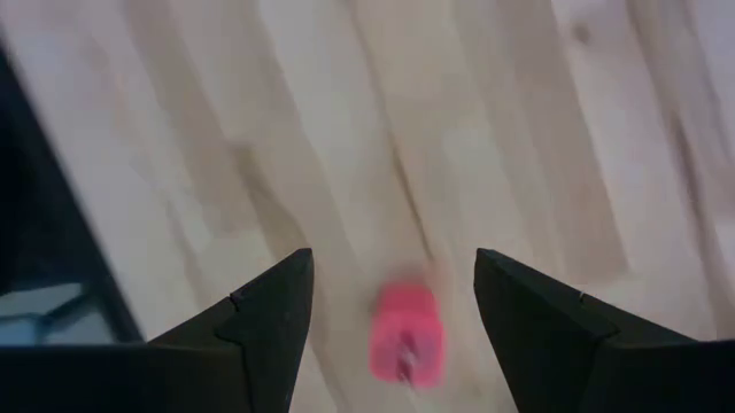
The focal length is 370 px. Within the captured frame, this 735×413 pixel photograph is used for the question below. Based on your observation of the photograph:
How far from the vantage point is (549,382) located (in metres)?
0.073

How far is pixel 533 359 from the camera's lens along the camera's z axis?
0.078 metres

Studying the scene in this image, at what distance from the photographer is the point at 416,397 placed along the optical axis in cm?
21.1

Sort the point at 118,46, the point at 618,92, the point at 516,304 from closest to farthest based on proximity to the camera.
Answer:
the point at 516,304
the point at 618,92
the point at 118,46

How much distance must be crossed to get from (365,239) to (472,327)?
75 mm

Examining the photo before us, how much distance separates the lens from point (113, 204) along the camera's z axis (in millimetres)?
215

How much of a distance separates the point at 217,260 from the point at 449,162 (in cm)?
14.0

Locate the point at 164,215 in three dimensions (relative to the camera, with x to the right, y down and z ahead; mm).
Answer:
(-114, 6, 212)

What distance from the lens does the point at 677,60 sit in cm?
17.3

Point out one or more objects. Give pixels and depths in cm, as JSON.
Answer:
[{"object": "small red knob", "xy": [404, 330], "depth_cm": 17.8}]

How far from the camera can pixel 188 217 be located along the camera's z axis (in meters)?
0.211

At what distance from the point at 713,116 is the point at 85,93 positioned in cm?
32.3

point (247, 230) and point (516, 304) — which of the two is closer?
point (516, 304)

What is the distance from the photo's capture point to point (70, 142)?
0.212m

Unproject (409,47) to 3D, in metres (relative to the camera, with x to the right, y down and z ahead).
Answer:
(0.022, -0.078, 0.185)

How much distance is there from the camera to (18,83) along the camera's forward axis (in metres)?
0.209

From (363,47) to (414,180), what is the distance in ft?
0.235

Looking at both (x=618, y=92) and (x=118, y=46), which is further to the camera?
(x=118, y=46)
